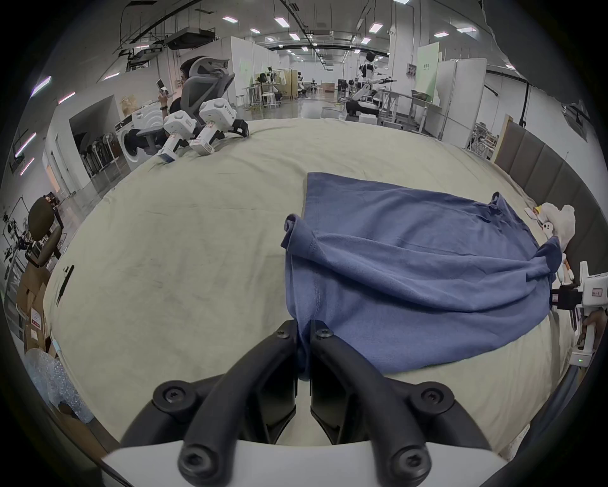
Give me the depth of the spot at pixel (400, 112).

Maybe 365.5 cm.

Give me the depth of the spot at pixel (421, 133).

Maybe 265.5 cm.

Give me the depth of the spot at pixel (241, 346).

Maybe 14.6 cm.

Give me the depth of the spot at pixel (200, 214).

Maybe 27.2 cm.

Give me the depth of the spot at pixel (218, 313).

Maybe 16.6 cm.

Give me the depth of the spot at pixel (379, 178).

Maybe 34.9 cm.

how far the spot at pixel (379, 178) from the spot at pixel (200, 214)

They're about 35.9 cm apart.

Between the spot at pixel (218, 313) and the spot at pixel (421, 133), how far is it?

419.9 cm or so.

